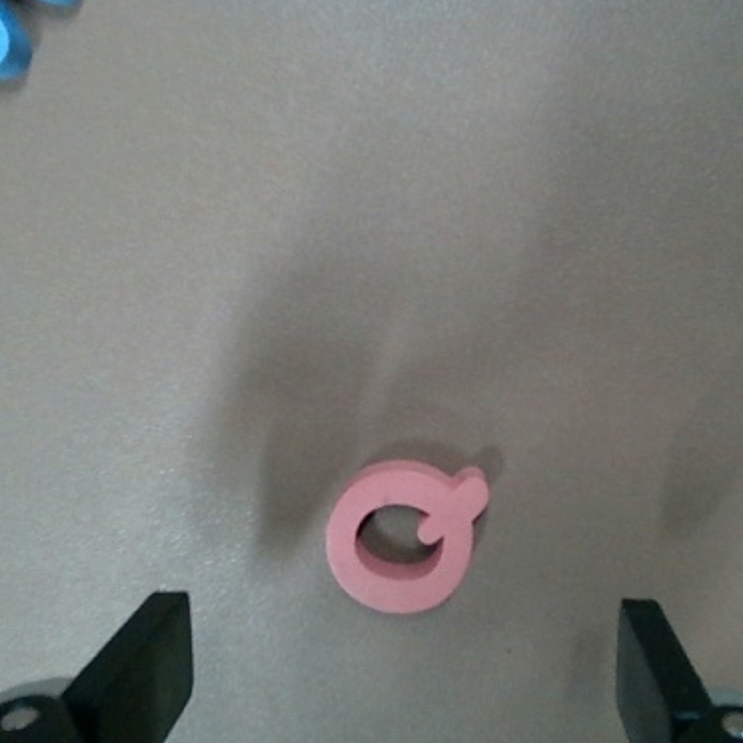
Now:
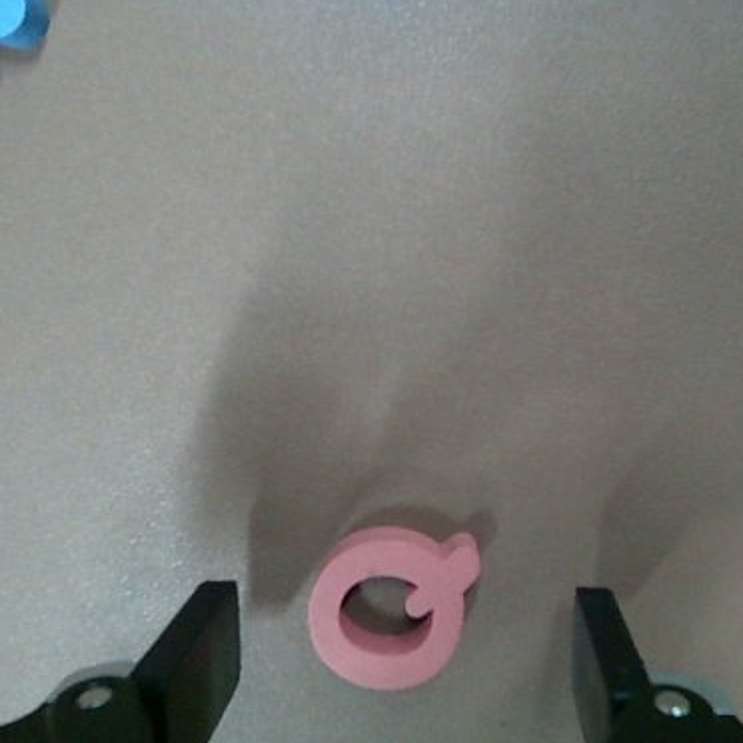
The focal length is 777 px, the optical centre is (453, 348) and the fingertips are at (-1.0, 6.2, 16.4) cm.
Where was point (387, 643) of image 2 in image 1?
[400, 569]
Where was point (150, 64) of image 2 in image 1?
[181, 20]
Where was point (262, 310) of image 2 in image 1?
[284, 253]
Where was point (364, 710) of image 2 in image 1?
[378, 633]
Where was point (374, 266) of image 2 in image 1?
[391, 211]
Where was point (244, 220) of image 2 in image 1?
[268, 167]
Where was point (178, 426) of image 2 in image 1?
[205, 363]
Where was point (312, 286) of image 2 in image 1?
[332, 230]
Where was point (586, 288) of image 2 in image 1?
[607, 262]
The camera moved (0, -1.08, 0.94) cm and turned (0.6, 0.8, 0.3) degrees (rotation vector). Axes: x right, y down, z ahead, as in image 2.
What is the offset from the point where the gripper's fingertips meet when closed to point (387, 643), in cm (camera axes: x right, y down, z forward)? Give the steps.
In image 1: (400, 569)
Lens distortion: small
Corrected for the turn = (400, 569) rotated by (-0.6, -0.8, -0.3) degrees = (390, 578)
Shift in y = 578 - 643 = -65 px
Pixels from centre = 578 - 348 = 230 px
Depth = (focal length * move down - pixels from centre * move ahead) / shift = (777 * (-1.08) - 230 * 0.94) / (-65) = (-839.16 - 216.2) / (-65) = -1055.36 / (-65) = 16.2 cm
Right of the camera = (x - centre x) * depth / focal length = (387 - 453) * 16.2 / 777 = -1.4 cm
Down from the camera = (y - centre y) * depth / focal length = (643 - 348) * 16.2 / 777 = 6.2 cm
From the fingertips = (right, down, depth) - fingertips = (-1.4, 6.2, 16.2) - (-1.0, 6.2, 16.4) = (-0.4, 0.0, -0.2) cm
Is that point where the fingertips would close? yes
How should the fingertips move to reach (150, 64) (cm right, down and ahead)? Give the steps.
In image 1: (181, 20)
Lens distortion: small
Corrected for the turn = (181, 20) rotated by (-0.6, -0.8, -0.3) degrees = (168, 29)
Shift in y = 29 - 64 = -35 px
Pixels from centre = 29 - 348 = -319 px
Depth = (focal length * move down - pixels from centre * move ahead) / shift = (777 * (-1.08) - (-319) * 0.94) / (-35) = (-839.16 - (-299.86)) / (-35) = -539.3 / (-35) = 15.4 cm
Right of the camera = (x - centre x) * depth / focal length = (150 - 453) * 15.4 / 777 = -6.0 cm
Down from the camera = (y - centre y) * depth / focal length = (64 - 348) * 15.4 / 777 = -5.6 cm
From the fingertips = (right, down, depth) - fingertips = (-6.0, -5.6, 15.4) - (-1.0, 6.2, 16.4) = (-5.0, -11.8, -1.0) cm
Is that point where the fingertips would close? no
